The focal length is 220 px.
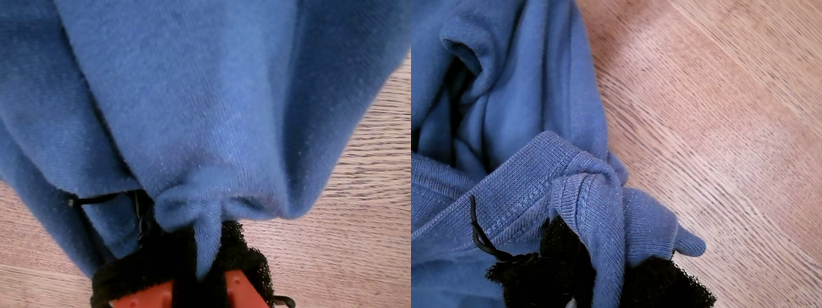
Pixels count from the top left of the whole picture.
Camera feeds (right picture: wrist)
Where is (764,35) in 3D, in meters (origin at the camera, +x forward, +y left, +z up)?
(0.182, -0.120, 0.096)

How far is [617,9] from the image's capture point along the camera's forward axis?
0.585 feet

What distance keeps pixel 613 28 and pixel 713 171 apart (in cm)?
14.0

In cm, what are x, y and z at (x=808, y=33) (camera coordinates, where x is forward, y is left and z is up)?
(18.4, -16.0, 10.0)

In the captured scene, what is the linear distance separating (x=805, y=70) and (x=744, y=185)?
108 mm

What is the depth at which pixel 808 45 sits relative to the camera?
0.184 meters

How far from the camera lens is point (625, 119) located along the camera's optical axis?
0.179m

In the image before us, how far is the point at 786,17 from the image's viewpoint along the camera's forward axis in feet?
0.597

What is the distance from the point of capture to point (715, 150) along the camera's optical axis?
0.590ft

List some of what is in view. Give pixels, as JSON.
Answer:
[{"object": "T-shirt", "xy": [527, 128]}]

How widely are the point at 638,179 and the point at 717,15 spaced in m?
0.147

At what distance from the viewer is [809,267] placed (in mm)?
186

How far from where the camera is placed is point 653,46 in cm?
17.9

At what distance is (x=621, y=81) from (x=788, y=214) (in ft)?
0.578

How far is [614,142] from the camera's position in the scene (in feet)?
0.589
